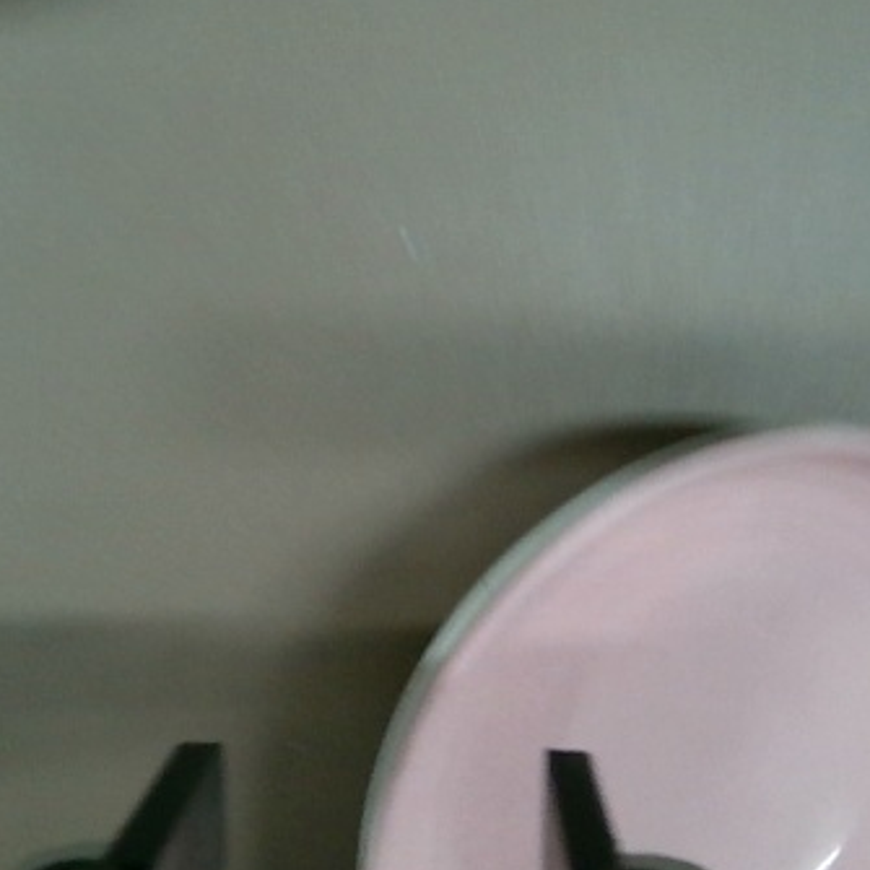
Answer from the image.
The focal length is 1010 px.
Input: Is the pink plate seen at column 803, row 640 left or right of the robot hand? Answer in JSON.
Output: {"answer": "right"}
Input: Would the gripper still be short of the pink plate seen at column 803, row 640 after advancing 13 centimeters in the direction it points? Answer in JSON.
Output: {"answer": false}
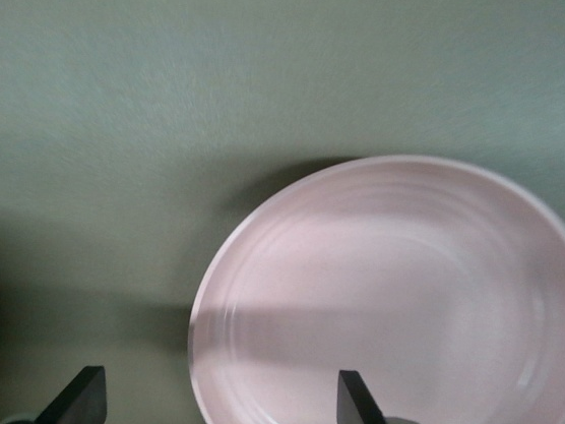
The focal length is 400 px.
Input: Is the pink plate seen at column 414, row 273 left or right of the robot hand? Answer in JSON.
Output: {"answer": "right"}
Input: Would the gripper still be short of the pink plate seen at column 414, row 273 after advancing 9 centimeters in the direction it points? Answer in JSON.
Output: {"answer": false}
